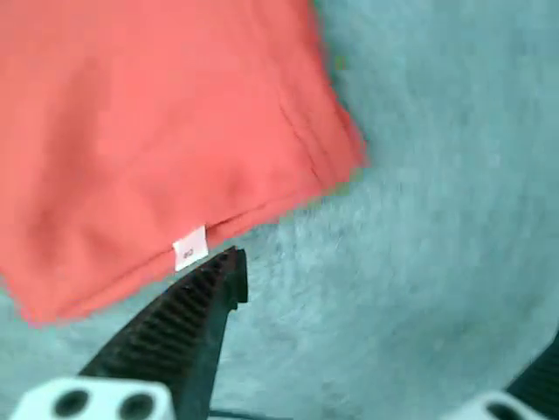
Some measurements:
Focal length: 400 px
Work out how far the spot at (24, 316) is from the camera's viewpoint.
A: 13.8 centimetres B: 9.8 centimetres C: 27.5 centimetres D: 19.5 centimetres
Answer: D
which is nearer, the spot at (46, 341) or the spot at (454, 90)
A: the spot at (454, 90) B: the spot at (46, 341)
Answer: A
How far into the scene is the spot at (541, 151), counting from the camera?
A: 69.7 centimetres B: 17.4 centimetres C: 34.8 centimetres D: 139.5 centimetres
Answer: B
If you stretched a string from the spot at (541, 151) straight to the spot at (472, 394), how long would it be?
A: 6.5 centimetres B: 13.0 centimetres
Answer: B
